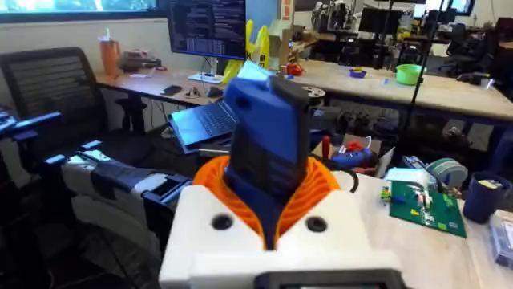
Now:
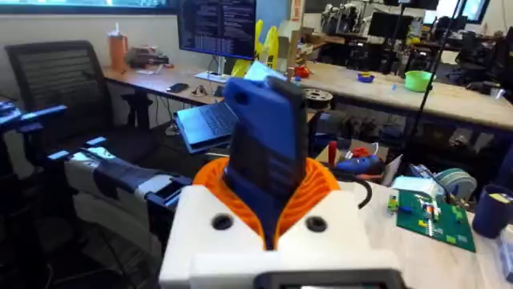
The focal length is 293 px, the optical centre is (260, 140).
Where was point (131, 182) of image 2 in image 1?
[127, 182]
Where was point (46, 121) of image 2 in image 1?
[41, 128]
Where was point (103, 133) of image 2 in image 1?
[99, 137]
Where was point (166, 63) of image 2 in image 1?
[158, 66]
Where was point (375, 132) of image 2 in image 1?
[369, 127]
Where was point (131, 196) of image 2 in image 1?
[128, 195]
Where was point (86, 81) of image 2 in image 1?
[79, 87]
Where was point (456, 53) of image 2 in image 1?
[446, 45]
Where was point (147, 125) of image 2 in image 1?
[142, 129]
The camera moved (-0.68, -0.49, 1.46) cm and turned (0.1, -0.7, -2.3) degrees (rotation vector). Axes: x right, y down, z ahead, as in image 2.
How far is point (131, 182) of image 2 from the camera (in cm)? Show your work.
Match in image 1: (127, 182)
Lens distortion: small
Without the rotation = (127, 182) rotated by (-0.1, 0.7, 2.3) degrees = (130, 177)
Parallax in y = 177 - 182 = -5 px, too small to triangulate
Depth: about 40.7 cm
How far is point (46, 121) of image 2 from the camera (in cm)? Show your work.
Match in image 1: (41, 128)
Lens distortion: small
Without the rotation = (41, 128) rotated by (-0.1, 0.7, 2.3) degrees = (47, 120)
Parallax in x = 47 - 46 = 1 px, too small to triangulate
Depth: about 171.4 cm
